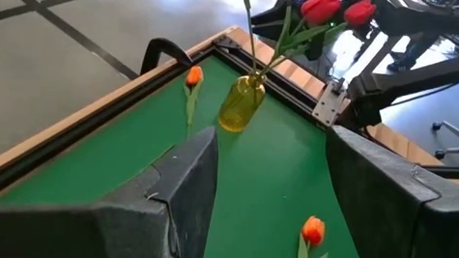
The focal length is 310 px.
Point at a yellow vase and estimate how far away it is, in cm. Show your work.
Position in the image: (243, 100)
Edge pixels: (228, 94), (256, 109)
Span in the image = √((256 - 228)² + (109 - 94)²) = 32 px
True span ≈ 5.8 cm
Depth = focal length × true span / span in the image = 310 × 5.8 / 32 = 56.2 cm
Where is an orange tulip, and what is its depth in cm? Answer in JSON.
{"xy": [312, 232], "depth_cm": 48.0}
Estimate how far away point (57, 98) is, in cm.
150.0
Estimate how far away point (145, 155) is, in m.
0.502
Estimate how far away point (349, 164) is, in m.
0.087
